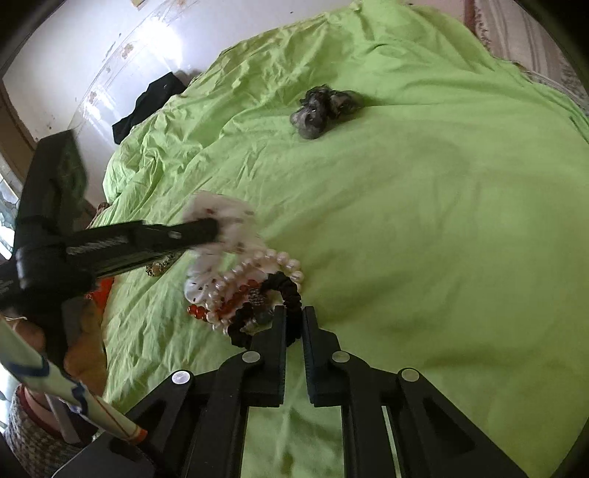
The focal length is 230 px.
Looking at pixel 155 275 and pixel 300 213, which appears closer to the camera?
pixel 300 213

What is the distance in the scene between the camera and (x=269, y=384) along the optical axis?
0.06 m

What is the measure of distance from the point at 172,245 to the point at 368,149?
200 mm

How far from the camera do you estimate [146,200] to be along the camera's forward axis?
472 millimetres

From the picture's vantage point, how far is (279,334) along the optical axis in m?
0.09

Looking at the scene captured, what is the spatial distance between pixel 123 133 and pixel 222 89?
0.47m

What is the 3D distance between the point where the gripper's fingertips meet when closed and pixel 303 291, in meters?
0.02

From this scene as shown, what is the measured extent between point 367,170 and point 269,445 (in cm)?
22.3

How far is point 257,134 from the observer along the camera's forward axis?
352 millimetres

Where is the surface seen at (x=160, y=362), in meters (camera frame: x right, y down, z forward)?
(-0.120, 0.100, 0.165)

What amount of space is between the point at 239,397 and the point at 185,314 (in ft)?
0.51

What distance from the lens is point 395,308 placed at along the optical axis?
112 millimetres

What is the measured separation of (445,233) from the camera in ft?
0.39

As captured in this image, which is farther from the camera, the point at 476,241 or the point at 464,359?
the point at 476,241

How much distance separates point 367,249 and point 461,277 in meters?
0.07

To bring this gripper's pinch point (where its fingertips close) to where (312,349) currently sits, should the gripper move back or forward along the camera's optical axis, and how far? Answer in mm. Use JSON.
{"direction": "back", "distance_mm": 50}

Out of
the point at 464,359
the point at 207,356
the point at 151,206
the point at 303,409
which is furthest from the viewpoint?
the point at 151,206

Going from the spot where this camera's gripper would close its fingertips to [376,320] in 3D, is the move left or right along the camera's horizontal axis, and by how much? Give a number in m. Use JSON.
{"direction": "right", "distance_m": 0.046}

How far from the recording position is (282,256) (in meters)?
0.16

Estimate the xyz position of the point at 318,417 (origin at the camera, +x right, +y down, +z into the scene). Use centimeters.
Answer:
(1.4, 8.5, 9.4)

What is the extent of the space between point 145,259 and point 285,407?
116 mm

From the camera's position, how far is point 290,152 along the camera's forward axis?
27.2 cm

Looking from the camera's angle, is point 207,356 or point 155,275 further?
point 155,275

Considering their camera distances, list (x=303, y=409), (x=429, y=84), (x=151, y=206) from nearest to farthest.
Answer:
1. (x=303, y=409)
2. (x=429, y=84)
3. (x=151, y=206)

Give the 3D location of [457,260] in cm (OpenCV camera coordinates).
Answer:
(9.7, 0.4, 10.6)

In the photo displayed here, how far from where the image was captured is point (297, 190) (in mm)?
218

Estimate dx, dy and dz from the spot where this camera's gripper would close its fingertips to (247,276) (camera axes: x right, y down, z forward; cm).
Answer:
(-3.1, -2.1, 2.6)
